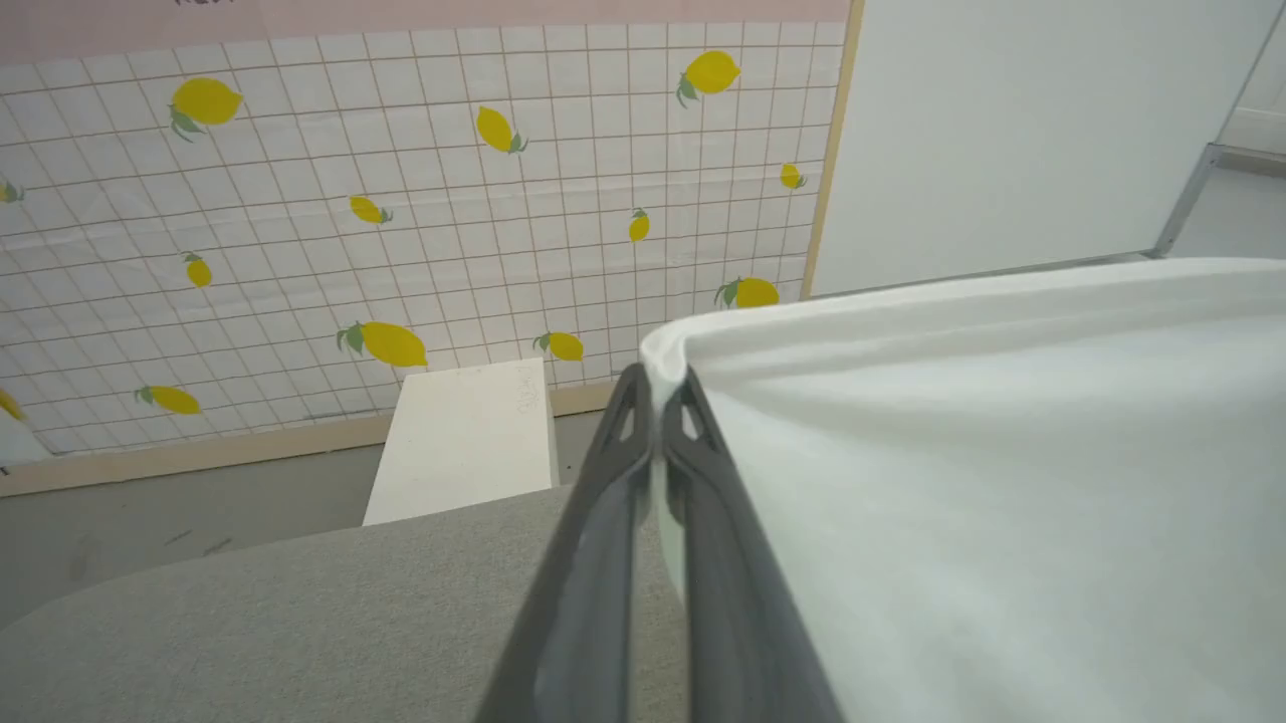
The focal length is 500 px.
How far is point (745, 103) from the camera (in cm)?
67.6
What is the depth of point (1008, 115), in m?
0.946
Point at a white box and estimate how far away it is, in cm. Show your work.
Position in the image: (461, 441)
Edge pixels: (384, 450), (554, 422)
Span in pixels = √((554 − 384)² + (450 − 422)²) = 172 px
Actual span ≈ 23.6 cm
Distance from the camera = focal length × actual span / span in pixels = 500 × 23.6 / 172 = 68.6 cm
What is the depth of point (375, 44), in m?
0.550
